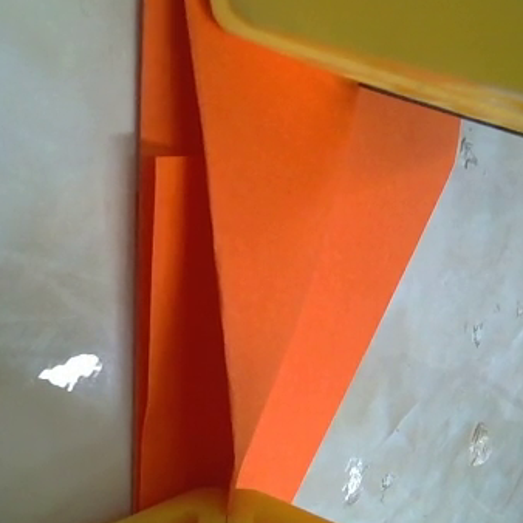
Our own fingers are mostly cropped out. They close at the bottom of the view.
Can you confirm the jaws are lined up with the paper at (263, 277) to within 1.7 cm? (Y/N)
N
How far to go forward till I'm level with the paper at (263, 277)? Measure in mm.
It's 13 mm.
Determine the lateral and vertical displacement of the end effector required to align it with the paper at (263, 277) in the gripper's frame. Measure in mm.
The gripper should go 5 mm to the right and 35 mm up.
